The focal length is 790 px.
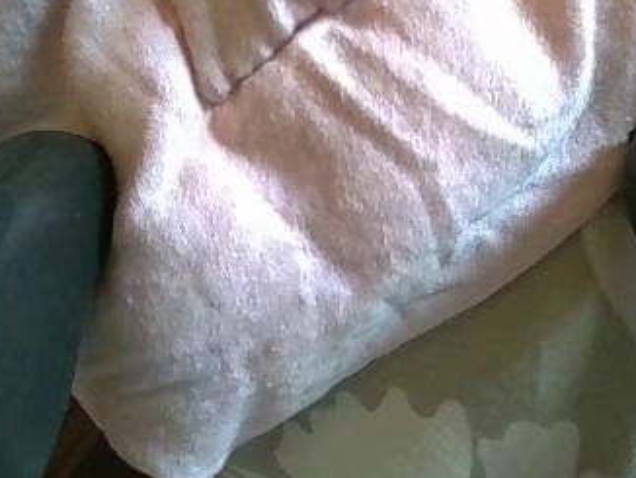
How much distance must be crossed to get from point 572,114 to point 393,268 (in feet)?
0.092

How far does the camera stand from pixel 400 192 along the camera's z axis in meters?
0.089

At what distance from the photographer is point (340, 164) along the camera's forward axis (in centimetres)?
8.7

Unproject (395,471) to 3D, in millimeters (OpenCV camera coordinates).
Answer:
(12, 37, 123)

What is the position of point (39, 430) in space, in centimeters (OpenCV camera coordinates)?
(-2.8, 1.9, 7.9)

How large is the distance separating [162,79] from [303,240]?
0.024 meters

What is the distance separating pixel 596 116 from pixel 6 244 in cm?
6.8

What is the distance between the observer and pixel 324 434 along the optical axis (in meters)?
0.125

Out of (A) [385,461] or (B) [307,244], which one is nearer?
(B) [307,244]

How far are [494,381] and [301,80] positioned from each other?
5.3 cm

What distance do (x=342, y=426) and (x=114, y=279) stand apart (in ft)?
0.162

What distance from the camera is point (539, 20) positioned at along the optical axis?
88 mm

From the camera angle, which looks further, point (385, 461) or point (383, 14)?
point (385, 461)

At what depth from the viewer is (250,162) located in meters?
0.091

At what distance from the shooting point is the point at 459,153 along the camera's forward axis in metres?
0.088

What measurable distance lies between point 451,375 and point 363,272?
29mm

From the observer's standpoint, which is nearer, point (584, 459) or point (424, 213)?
point (424, 213)

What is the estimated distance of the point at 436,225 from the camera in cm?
9.1

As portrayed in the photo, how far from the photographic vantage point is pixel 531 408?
0.364 ft

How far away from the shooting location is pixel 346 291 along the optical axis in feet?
0.307

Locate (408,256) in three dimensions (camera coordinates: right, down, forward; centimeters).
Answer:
(1.1, 0.2, 9.2)
